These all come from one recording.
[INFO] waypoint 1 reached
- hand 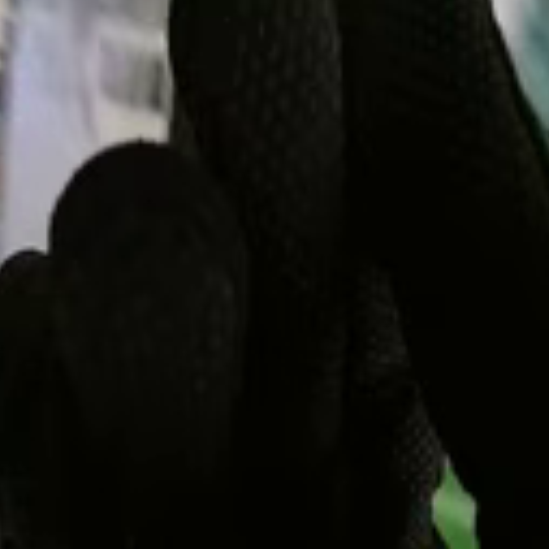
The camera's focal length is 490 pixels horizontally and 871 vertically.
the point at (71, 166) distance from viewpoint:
2.97 metres
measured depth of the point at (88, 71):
2.86 metres
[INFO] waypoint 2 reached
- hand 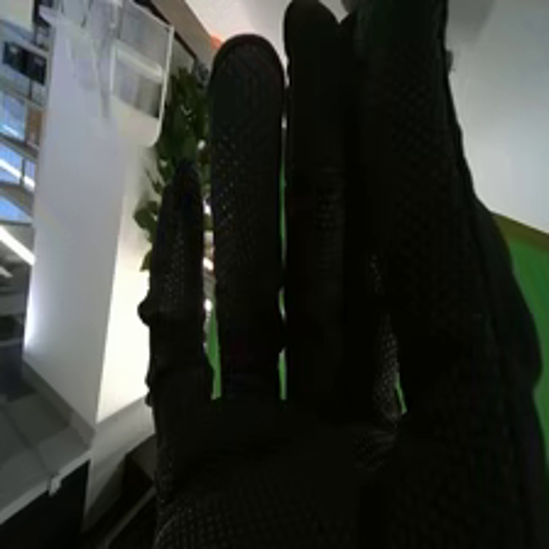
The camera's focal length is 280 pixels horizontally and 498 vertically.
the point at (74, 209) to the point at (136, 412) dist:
1.29 metres
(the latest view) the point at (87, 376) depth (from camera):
2.73 metres
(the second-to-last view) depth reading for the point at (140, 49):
2.83 metres
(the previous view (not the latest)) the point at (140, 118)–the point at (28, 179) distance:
0.87 metres
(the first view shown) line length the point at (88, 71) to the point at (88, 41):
0.10 metres
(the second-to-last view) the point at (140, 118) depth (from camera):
2.90 metres
